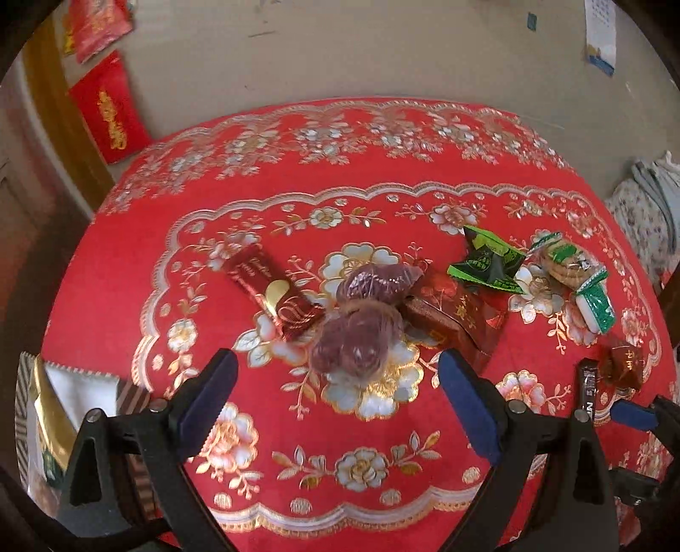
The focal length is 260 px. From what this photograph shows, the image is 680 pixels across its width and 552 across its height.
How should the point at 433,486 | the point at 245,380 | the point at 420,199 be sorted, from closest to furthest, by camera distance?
the point at 433,486 < the point at 245,380 < the point at 420,199

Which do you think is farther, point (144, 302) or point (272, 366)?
point (144, 302)

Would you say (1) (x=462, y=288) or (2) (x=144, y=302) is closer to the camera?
(1) (x=462, y=288)

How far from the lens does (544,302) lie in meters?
0.17

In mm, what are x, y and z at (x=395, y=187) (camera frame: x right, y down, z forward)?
(59, -93, 246)

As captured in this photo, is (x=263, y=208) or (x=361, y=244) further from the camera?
(x=263, y=208)

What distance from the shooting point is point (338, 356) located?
0.12m

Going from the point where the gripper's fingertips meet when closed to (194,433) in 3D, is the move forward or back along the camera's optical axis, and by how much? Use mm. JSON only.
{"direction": "back", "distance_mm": 65}

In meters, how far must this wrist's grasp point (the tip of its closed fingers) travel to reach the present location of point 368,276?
0.04

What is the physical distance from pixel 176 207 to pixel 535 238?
1.284 feet

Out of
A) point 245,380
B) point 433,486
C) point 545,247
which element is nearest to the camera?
point 433,486

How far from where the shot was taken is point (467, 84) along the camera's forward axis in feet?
1.26

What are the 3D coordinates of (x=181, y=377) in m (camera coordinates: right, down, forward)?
(-0.110, 0.069, 0.151)

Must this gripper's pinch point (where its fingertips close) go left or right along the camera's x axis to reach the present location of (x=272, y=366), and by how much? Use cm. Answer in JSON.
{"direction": "left", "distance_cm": 4.1}

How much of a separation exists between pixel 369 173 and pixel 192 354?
0.24 meters

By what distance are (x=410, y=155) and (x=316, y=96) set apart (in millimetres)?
273

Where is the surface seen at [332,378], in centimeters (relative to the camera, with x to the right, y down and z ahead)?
(-0.2, 6.0, 15.2)

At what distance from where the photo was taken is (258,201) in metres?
0.24

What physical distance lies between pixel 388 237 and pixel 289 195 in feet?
0.35

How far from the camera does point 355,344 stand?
0.12m

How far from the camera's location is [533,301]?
6.70 inches

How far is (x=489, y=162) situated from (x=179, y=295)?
1.261ft

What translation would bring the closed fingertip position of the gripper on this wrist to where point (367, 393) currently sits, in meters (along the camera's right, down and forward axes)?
(0.019, 0.033, 0.015)

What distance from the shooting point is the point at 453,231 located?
0.697 feet

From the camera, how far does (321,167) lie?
27.1 centimetres

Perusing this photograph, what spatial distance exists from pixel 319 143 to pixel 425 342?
10.66 inches

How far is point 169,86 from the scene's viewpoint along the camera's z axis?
0.32m
